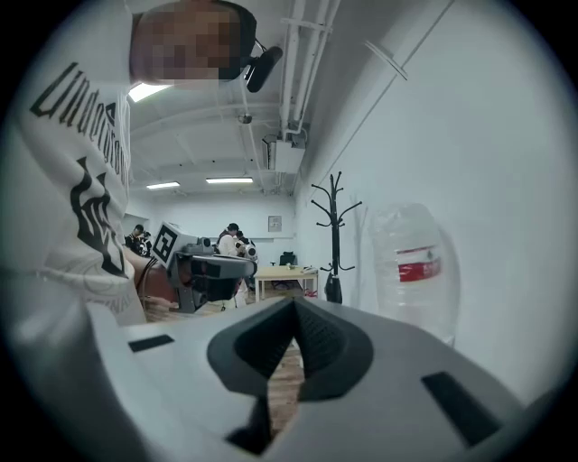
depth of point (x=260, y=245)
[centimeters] ~476.0 centimeters
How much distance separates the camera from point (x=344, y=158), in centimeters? ~123.5 centimeters
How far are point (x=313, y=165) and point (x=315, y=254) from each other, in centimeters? ~163.7 centimeters
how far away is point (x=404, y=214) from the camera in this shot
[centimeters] ~37.5 centimeters
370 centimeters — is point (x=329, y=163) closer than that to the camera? Yes
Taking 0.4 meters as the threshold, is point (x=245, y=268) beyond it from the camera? No
